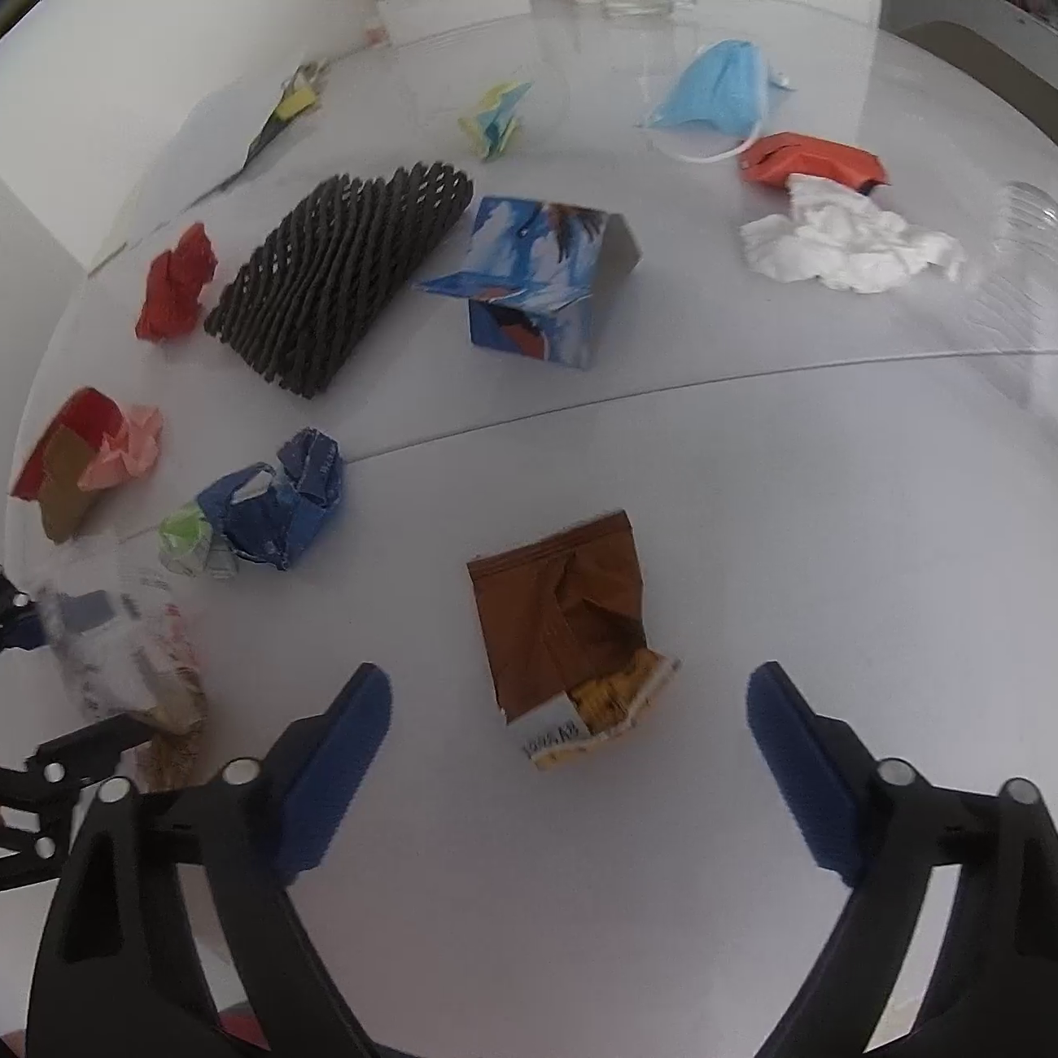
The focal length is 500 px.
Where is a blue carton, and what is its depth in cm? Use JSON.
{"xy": [539, 277], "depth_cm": 14.9}
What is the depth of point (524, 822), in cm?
12.8
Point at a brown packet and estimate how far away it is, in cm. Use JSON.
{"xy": [575, 670], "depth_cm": 12.1}
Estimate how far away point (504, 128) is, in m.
0.220
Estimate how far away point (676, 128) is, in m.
0.218
